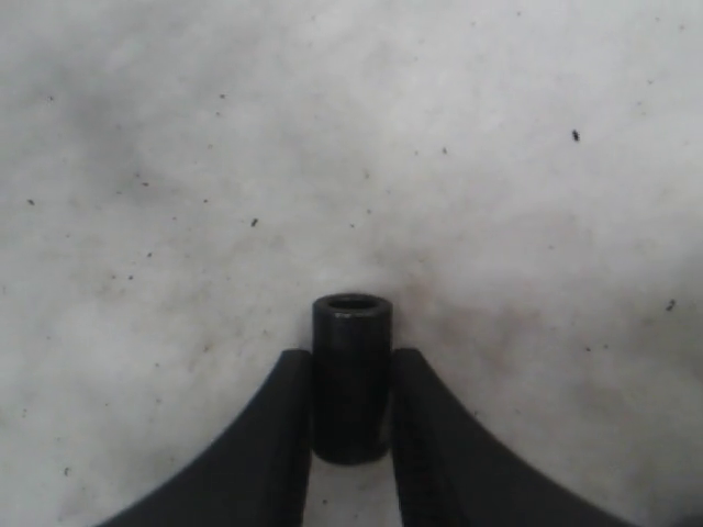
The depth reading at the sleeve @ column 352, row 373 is 11.0 centimeters.
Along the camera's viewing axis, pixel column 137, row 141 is 12.6 centimeters out.
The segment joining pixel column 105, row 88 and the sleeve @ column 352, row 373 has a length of 8.5 centimeters.
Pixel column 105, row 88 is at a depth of 12.5 centimeters.
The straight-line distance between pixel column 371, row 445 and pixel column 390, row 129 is 6.9 centimeters.
